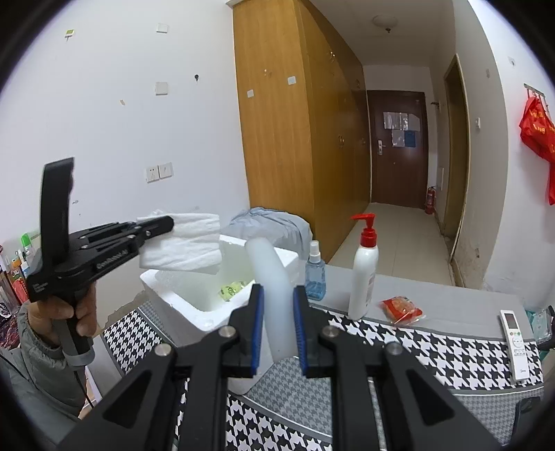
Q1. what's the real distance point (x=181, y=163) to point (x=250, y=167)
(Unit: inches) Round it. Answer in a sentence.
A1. As the crow flies, point (x=181, y=163) to point (x=250, y=167) is 24 in.

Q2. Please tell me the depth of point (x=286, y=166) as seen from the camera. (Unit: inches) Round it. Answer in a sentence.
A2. Seen from the camera, point (x=286, y=166) lies at a depth of 57 in.

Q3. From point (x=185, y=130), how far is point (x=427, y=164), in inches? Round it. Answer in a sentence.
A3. In the real scene, point (x=185, y=130) and point (x=427, y=164) are separated by 137 in, point to point.

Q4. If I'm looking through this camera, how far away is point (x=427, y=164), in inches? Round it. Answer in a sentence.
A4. As far as I can tell, point (x=427, y=164) is 107 in from the camera.

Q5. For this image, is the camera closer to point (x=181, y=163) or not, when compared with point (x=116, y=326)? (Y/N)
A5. N

